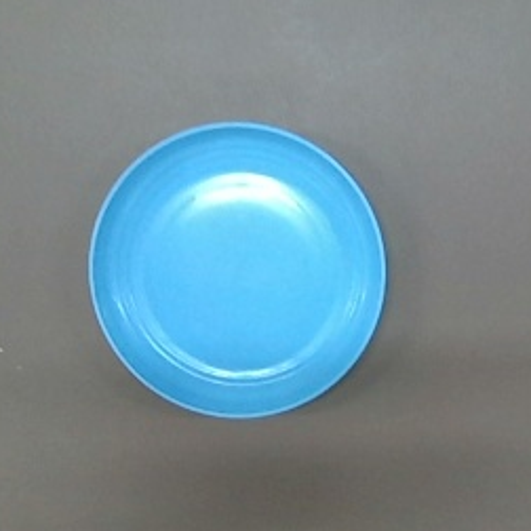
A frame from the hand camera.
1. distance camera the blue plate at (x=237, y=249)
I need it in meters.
0.557 m
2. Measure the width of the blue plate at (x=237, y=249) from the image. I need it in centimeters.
19.7 cm
